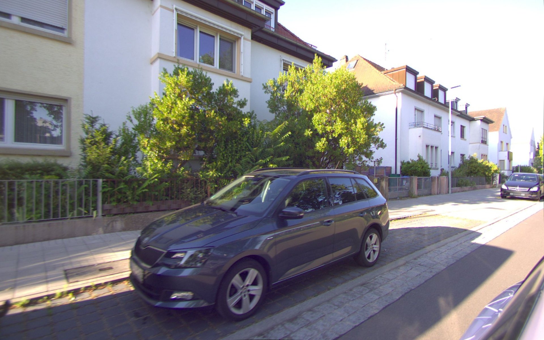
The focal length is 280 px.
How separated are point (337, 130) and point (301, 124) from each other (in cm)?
125

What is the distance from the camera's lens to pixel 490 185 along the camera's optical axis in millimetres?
26033

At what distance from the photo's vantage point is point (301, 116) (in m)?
10.1

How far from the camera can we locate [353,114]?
9.71 meters

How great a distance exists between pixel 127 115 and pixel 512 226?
1096cm

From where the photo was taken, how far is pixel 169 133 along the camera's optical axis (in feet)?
21.3

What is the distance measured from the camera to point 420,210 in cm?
1013

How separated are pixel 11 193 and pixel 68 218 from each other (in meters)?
1.24

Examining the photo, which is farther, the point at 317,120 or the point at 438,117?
the point at 438,117

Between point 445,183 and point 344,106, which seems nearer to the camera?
point 344,106

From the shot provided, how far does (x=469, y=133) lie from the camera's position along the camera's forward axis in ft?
104

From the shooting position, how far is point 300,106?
9693 mm

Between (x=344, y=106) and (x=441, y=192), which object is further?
(x=441, y=192)

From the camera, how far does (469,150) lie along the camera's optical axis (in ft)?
104

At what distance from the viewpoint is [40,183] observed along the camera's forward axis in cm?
575

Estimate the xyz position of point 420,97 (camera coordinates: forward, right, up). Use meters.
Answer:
(23.13, 12.50, 5.49)

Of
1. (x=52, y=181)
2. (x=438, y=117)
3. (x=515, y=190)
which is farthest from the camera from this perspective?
(x=438, y=117)

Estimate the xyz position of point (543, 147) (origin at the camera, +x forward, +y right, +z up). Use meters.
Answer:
(63.47, 62.07, 4.18)

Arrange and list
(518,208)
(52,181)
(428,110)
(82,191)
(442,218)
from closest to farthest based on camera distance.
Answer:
1. (52,181)
2. (82,191)
3. (442,218)
4. (518,208)
5. (428,110)

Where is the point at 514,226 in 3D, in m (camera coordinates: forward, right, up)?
(7.80, 6.84, -1.59)

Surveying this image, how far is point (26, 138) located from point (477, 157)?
33.0m

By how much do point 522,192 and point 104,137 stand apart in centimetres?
2114

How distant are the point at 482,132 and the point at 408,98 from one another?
16558 millimetres
